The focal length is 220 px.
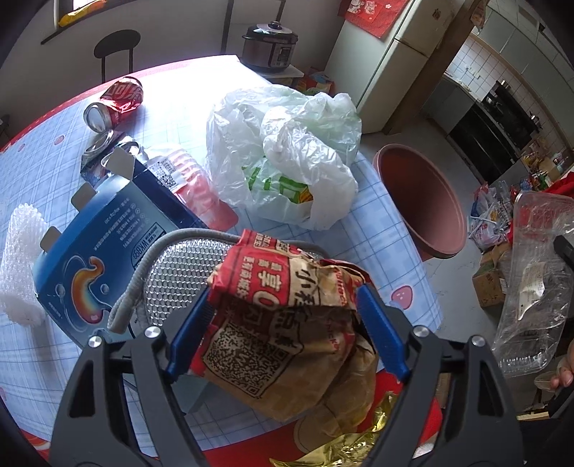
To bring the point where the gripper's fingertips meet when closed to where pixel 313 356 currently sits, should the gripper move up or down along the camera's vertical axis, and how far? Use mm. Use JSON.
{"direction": "down", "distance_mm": 22}

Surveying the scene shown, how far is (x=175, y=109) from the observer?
0.894 feet

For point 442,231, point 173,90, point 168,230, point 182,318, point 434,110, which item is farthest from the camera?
point 434,110

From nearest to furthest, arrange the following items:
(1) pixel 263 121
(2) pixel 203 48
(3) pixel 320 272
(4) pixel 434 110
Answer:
1. (3) pixel 320 272
2. (1) pixel 263 121
3. (2) pixel 203 48
4. (4) pixel 434 110

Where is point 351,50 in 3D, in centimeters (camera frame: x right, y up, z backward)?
(43.6, 122.2, -108.1)

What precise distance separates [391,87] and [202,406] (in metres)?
1.75

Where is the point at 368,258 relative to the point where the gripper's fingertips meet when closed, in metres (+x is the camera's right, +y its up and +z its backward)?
(0.082, 0.007, -0.080)

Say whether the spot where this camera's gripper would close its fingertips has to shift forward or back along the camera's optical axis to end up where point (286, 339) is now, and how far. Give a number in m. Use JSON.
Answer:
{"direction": "back", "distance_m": 0.041}

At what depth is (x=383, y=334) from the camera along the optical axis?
0.253ft

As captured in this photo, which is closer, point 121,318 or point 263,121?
point 121,318

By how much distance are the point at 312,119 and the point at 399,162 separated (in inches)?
13.11

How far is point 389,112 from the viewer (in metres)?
1.48

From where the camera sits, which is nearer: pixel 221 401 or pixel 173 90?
pixel 221 401

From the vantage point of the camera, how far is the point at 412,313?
7.38 inches

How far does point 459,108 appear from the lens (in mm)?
1888

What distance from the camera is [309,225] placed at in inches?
7.55

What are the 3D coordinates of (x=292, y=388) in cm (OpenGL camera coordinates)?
(0.3, -7.4, -8.5)

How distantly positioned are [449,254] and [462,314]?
53.53 inches

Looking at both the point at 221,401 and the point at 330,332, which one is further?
the point at 221,401

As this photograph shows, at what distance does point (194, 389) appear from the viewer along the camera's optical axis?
13.7 cm

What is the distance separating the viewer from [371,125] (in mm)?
1541

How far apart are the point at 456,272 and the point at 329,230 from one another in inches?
63.22

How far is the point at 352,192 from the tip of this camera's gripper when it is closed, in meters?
0.09

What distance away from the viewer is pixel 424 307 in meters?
0.19

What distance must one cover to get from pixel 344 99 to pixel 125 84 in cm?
32.8

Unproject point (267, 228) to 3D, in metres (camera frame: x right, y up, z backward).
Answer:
(-0.019, 0.002, -0.220)

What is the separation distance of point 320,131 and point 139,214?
7.06 inches
